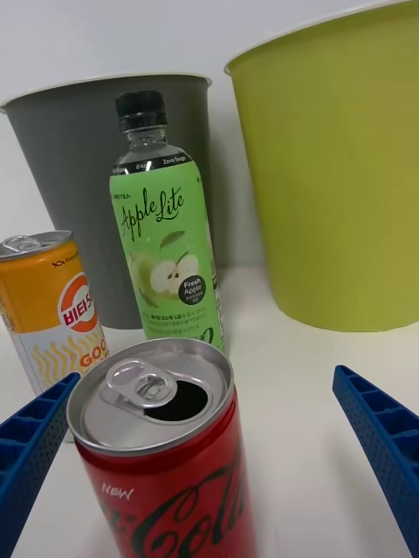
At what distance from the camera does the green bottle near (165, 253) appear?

Around 22.4 cm.

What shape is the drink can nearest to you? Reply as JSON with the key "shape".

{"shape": "cylinder"}

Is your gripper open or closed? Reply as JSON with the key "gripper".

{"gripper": "open"}

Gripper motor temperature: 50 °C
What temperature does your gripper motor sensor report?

50 °C

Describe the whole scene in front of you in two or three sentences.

A red cola can stands close to the camera on a white surface, near a pair of blue gripper fingers, with an orange and white can and a green Apple Lite bottle behind it. Further back are a dark grey bin and a yellow-green bin against a pale wall.

